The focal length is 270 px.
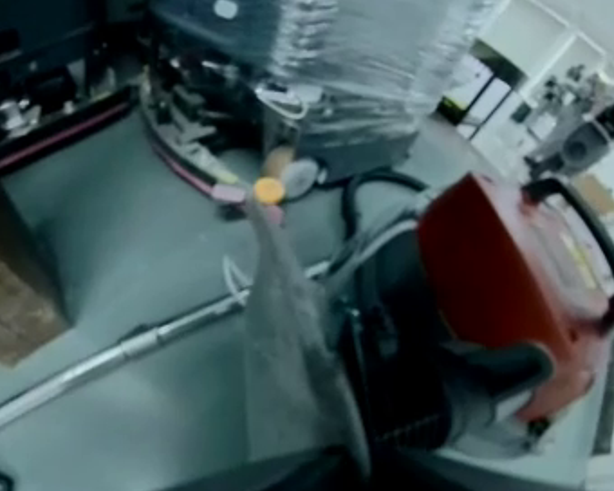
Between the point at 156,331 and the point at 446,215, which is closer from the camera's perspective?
the point at 446,215

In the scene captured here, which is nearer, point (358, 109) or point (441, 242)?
point (441, 242)

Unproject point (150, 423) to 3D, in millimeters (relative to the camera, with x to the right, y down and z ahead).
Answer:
(-261, 262, 351)

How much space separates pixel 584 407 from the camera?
0.572 metres

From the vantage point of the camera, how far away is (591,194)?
2146mm

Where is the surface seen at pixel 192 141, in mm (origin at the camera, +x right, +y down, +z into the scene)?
(-264, -244, 632)

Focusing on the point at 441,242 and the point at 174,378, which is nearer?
the point at 441,242

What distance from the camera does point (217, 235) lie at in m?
0.608

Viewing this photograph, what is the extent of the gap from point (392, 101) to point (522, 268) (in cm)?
63.6

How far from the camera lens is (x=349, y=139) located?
66.8 cm

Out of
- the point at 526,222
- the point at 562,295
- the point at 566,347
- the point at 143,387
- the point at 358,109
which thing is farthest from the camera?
the point at 358,109

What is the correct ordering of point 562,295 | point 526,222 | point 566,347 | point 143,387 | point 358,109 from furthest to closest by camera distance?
point 358,109 → point 143,387 → point 526,222 → point 562,295 → point 566,347

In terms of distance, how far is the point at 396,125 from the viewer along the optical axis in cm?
73.9

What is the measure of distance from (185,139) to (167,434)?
59.7 centimetres

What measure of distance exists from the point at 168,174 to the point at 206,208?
15.5 centimetres

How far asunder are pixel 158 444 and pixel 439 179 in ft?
3.998

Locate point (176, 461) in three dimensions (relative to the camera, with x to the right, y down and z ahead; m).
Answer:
(-0.219, 0.314, 0.324)

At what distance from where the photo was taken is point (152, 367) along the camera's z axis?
0.405 m

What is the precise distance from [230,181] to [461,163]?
3.894 feet

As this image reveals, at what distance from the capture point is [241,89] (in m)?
0.539

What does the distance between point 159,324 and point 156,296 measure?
0.227 ft

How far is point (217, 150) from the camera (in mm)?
752

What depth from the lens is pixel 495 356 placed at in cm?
11.4
